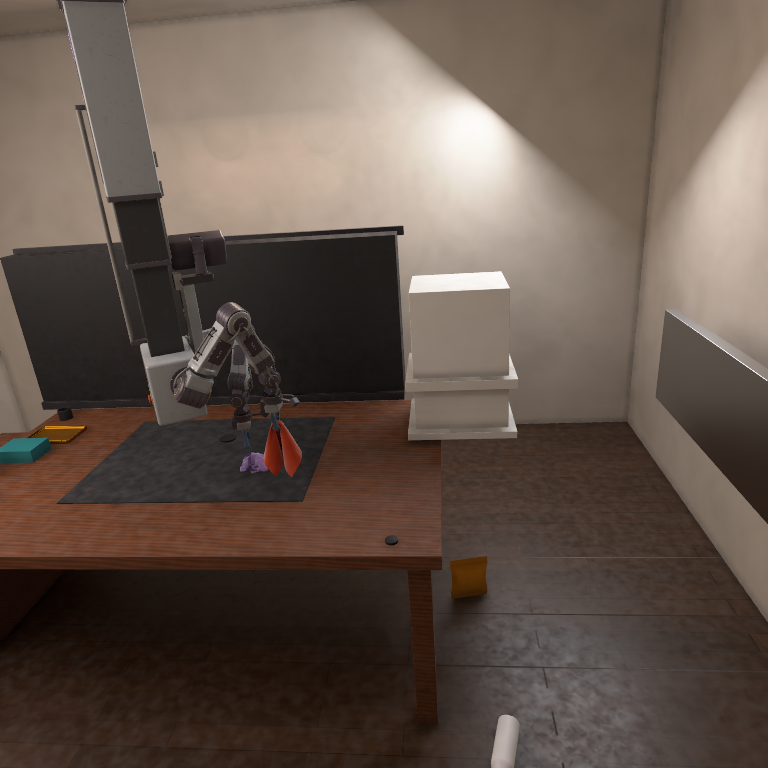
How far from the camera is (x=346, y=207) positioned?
3.615 meters

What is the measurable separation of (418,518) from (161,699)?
121.4 cm

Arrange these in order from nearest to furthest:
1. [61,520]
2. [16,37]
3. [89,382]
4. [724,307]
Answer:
[61,520] → [724,307] → [89,382] → [16,37]

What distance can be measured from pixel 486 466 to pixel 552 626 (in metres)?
1.297

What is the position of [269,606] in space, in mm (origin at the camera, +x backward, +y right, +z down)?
(-2551, -501, 973)

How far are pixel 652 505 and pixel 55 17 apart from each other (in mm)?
4086

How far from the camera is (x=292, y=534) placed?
1.820 metres

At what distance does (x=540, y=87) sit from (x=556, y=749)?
3.188 metres

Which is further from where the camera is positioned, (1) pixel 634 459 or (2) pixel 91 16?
(1) pixel 634 459

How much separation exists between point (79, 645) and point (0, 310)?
2706mm

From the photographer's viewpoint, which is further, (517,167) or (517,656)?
(517,167)

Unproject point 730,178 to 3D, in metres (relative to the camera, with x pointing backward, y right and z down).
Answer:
(-2.465, 1.465, -0.869)

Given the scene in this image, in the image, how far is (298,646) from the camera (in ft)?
7.643

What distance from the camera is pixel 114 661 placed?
232.2cm

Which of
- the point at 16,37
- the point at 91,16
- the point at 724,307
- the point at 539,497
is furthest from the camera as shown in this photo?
the point at 16,37

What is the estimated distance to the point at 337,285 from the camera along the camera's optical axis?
8.527 ft

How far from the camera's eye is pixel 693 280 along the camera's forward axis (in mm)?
2860

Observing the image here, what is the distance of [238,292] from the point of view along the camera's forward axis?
8.696ft

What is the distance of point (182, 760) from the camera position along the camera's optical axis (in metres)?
1.913

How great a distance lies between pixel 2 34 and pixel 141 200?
266.3 cm

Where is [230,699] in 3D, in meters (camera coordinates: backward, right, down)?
(-2.120, -0.558, 1.147)

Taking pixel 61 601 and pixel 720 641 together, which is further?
pixel 61 601

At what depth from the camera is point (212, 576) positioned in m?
2.764
